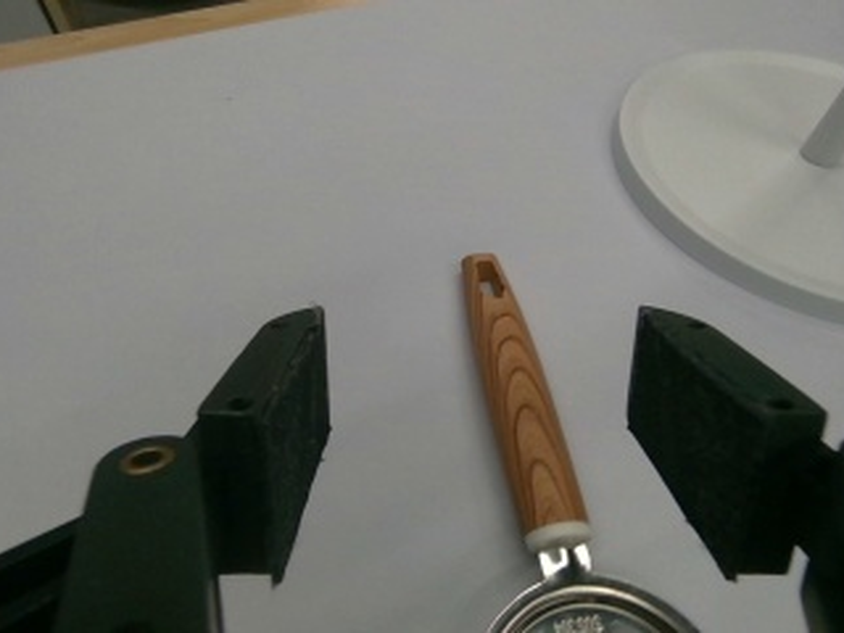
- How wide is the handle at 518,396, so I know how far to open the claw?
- approx. 2.1 cm
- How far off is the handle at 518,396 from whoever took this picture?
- approx. 19.4 cm
